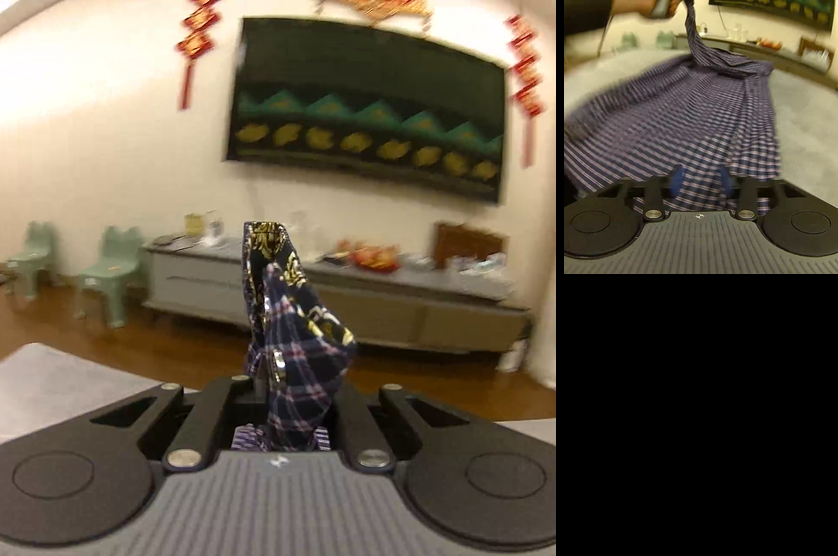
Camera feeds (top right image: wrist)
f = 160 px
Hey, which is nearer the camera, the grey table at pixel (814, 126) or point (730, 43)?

I'd say the grey table at pixel (814, 126).

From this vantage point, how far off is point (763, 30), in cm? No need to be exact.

129 cm from the camera.

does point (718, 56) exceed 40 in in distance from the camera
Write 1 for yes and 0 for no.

0

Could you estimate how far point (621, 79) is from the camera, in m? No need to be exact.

Approximately 0.41 m.

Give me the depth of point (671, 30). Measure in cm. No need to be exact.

About 165 cm from the camera.

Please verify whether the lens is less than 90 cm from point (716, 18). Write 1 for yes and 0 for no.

0

